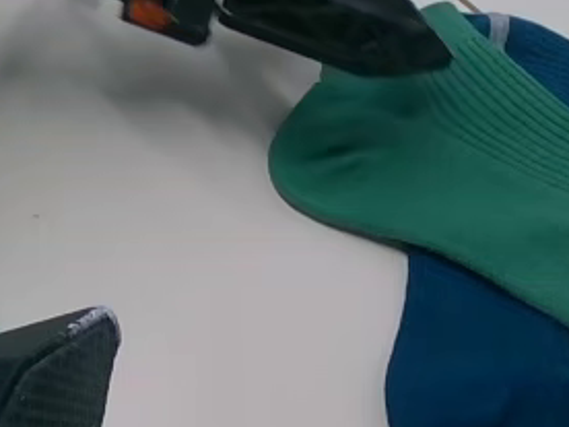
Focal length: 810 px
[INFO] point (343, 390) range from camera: 21.4 centimeters
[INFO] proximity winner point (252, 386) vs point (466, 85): Point (252, 386)
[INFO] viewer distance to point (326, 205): 25.8 centimeters
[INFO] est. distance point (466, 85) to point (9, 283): 16.0 centimeters
